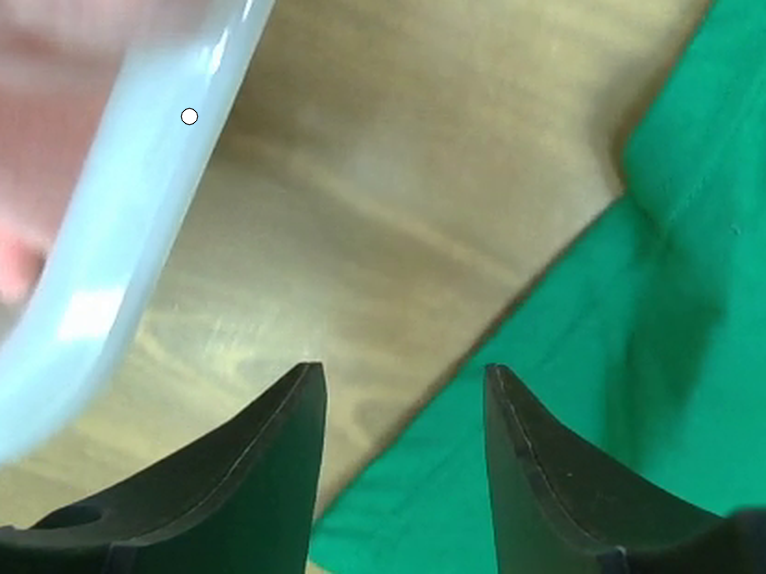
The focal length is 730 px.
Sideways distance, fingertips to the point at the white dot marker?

It comes to 0.023 metres left.

